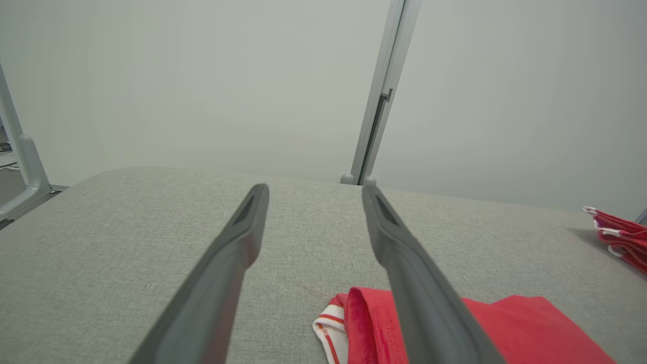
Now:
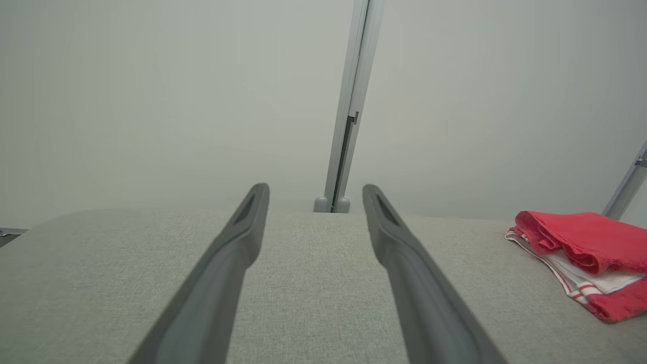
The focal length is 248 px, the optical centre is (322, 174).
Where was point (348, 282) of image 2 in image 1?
hidden
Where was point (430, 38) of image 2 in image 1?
[474, 12]
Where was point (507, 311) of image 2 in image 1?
[538, 284]
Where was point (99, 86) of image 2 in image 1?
[144, 53]
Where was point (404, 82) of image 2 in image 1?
[442, 59]
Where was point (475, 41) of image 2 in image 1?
[523, 17]
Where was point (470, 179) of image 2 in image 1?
[503, 166]
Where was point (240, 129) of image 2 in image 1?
[273, 101]
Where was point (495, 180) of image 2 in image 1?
[529, 168]
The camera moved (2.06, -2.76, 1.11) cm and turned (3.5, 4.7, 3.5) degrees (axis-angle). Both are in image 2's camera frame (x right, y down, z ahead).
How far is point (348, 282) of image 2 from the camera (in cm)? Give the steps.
In image 1: hidden, so can't triangulate
Depth by eye ~ 29.1 cm
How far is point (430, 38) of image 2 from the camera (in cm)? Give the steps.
In image 1: (474, 12)
Lens distortion: small
With the camera's turn undone = (474, 12) rotated by (-3.5, -4.7, -3.5) degrees = (434, 31)
Disparity in y = 31 - 38 = -7 px, too small to triangulate
Depth by eye ~ 61.6 cm
